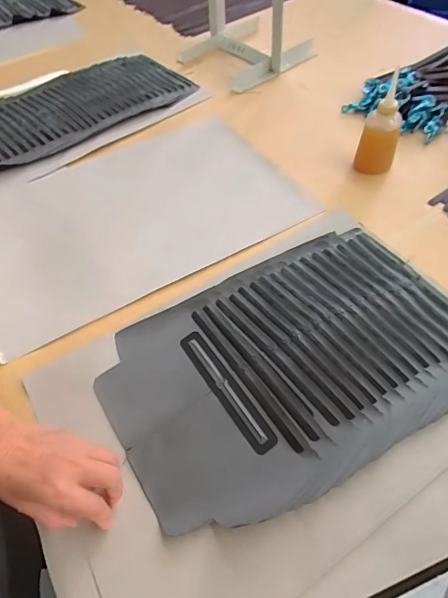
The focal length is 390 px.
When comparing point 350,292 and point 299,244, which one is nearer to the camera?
point 350,292

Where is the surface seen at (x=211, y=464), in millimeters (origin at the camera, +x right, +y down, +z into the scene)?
(-14, 184, 428)

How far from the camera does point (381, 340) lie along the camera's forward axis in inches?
19.26

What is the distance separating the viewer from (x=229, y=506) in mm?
398

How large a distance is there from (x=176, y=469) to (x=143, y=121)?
2.327ft

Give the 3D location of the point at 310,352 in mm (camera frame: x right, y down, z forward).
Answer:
(107, 67, 479)

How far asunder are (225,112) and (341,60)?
0.967 feet

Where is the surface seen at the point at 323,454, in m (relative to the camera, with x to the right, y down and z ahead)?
(0.107, 0.168, 0.418)

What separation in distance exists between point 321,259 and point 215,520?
1.220ft

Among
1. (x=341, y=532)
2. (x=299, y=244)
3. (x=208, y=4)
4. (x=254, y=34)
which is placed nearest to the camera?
(x=341, y=532)

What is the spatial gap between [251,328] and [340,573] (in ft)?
0.899

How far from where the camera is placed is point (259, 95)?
0.872 meters

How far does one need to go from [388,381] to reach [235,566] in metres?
0.260

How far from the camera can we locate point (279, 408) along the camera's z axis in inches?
17.62

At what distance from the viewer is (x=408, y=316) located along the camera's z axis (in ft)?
1.667

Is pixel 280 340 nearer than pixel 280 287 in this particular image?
Yes

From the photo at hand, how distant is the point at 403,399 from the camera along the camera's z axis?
1.462ft

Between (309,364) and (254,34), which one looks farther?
(254,34)

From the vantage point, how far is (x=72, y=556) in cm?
38.2

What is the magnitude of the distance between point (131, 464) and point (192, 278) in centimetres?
26.4

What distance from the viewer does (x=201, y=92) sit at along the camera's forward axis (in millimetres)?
876

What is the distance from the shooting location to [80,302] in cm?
63.1

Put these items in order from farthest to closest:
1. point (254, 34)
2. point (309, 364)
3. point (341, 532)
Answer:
point (254, 34) → point (309, 364) → point (341, 532)
